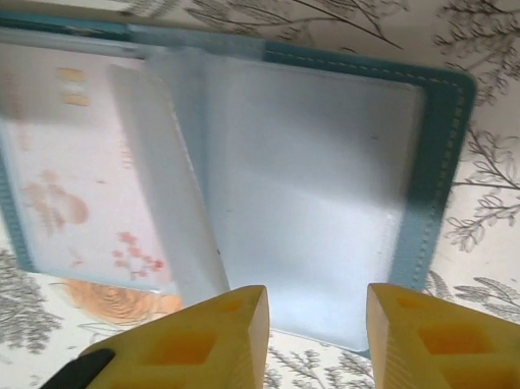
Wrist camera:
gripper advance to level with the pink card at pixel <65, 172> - 56 millimetres.
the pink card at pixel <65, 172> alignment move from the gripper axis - Left: 89 millimetres; up: 5 millimetres.
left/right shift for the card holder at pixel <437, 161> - Right: 38 millimetres.
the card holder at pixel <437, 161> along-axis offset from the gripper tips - 41 millimetres.
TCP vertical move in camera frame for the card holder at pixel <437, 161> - Up.
